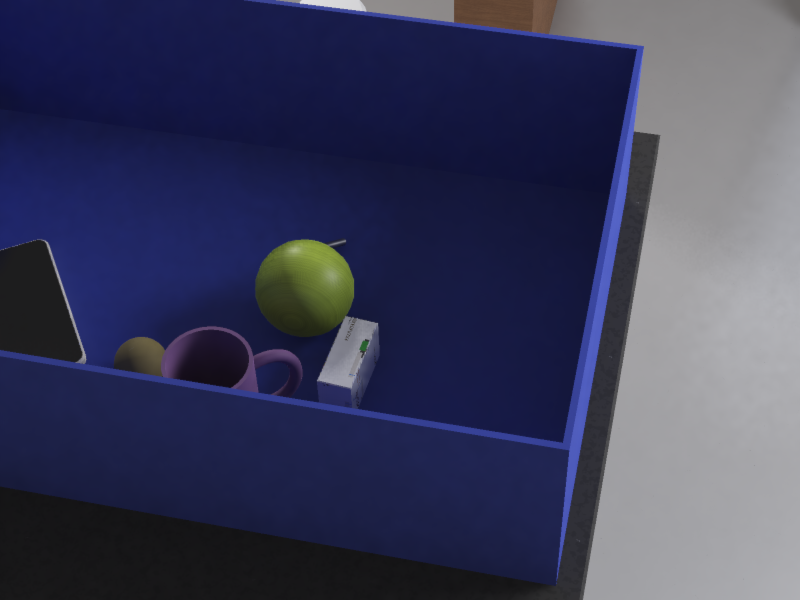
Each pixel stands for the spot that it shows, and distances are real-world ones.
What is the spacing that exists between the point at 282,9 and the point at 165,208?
20.9 cm

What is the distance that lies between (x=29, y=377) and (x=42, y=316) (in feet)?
0.74

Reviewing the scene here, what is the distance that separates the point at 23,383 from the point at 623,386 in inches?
51.80

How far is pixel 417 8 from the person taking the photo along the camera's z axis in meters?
2.83

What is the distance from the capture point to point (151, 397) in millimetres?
1079

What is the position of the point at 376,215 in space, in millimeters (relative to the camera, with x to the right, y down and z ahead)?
(-20, -74, 1387)

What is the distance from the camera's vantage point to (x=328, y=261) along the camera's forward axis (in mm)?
1255

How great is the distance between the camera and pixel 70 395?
3.604 ft

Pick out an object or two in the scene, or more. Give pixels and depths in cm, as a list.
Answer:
- box (349,363): 122.9 cm

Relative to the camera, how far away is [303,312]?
4.099 feet

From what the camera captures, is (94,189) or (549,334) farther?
(94,189)

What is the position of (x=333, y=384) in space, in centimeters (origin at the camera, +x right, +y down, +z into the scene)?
(-5.1, 6.5, 121.7)

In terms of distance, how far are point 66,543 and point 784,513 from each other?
122.6cm

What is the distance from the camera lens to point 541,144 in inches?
53.94

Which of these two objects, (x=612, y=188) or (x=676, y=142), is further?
(x=676, y=142)

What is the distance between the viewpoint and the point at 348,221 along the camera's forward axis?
138.3cm

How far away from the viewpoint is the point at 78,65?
55.93 inches
